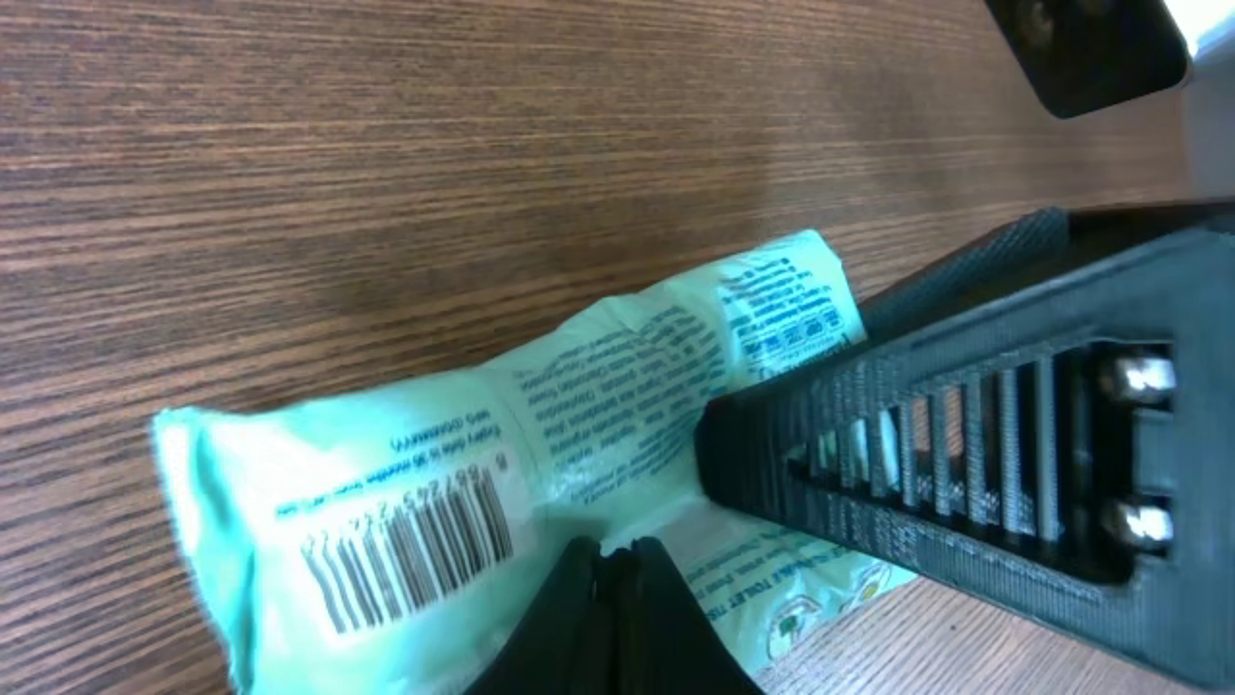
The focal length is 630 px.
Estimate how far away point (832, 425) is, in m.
0.099
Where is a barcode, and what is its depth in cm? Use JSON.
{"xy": [410, 553], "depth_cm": 9.4}
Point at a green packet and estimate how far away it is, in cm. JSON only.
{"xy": [383, 504], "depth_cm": 9.3}
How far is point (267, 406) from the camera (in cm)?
9.1
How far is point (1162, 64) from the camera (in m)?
0.107
